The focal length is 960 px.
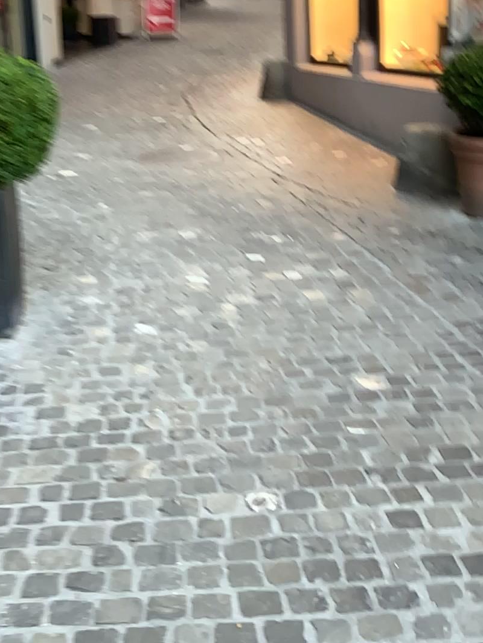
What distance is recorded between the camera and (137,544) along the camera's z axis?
7.94ft

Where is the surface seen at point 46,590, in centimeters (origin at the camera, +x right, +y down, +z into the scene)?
(-44, 60, 225)

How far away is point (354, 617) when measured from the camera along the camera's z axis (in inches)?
85.4

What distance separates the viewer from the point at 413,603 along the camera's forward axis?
222 centimetres

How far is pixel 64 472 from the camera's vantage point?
2.77 meters

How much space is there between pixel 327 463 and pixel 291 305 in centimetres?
129

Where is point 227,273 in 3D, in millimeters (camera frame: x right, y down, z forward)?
(-62, -219, 4386)

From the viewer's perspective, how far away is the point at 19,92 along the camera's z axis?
146 inches

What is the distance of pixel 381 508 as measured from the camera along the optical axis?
2582mm

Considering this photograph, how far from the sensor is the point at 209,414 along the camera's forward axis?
3.15m

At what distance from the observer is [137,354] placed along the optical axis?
360 cm

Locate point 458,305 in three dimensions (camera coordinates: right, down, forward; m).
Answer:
(0.90, -0.07, 4.01)

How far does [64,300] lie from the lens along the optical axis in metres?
4.08
